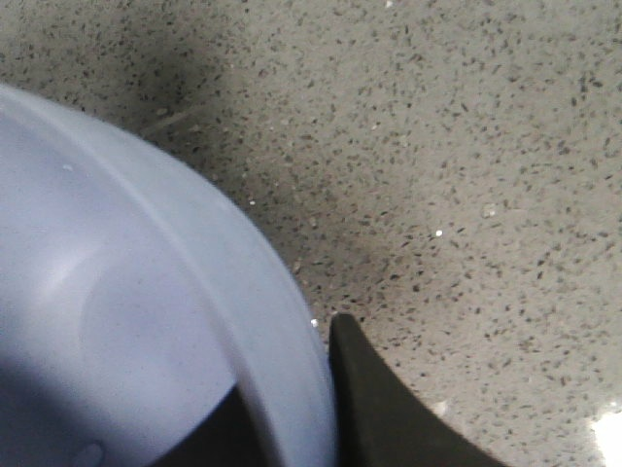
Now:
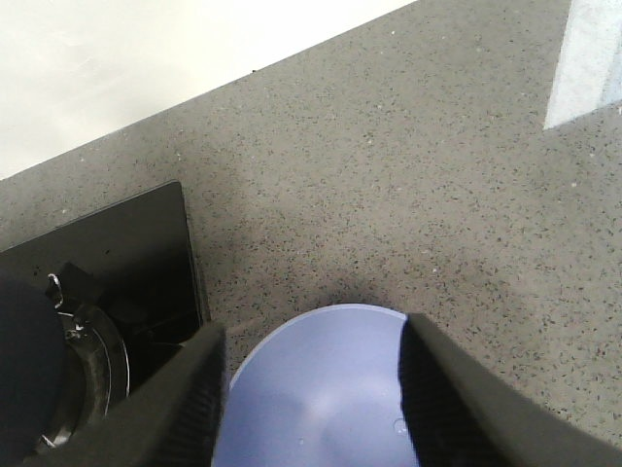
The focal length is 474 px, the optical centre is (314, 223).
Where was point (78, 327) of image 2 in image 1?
out of view
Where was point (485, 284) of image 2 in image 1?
[479, 26]
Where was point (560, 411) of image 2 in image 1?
[595, 237]
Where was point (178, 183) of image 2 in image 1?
out of view
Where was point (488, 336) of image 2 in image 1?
[479, 120]
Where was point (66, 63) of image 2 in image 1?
out of view
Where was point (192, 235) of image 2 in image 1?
out of view
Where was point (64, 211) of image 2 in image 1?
out of view
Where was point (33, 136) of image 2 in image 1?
out of view
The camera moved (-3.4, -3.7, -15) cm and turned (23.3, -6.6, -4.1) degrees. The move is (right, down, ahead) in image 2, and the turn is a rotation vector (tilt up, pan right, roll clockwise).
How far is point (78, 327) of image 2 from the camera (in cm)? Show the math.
Same point in image 1: out of view, so can't triangulate
Depth by eye ≈ 39.5 cm
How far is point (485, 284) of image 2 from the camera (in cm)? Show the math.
Same point in image 1: (479, 26)
Lens distortion: small
Corrected for the turn = (479, 26) rotated by (-23.3, 6.6, 4.1) degrees = (535, 239)
Parallax in x = 535 - 485 = 50 px
Pixels from centre = 535 - 314 = 221 px
Depth = (focal length * move right - pixels from centre * move ahead) / parallax = (474 * (-3.4) - 221 * (-15)) / 50 = (-1611.6 - (-3315)) / 50 = 1703.4 / 50 = 34.1 cm
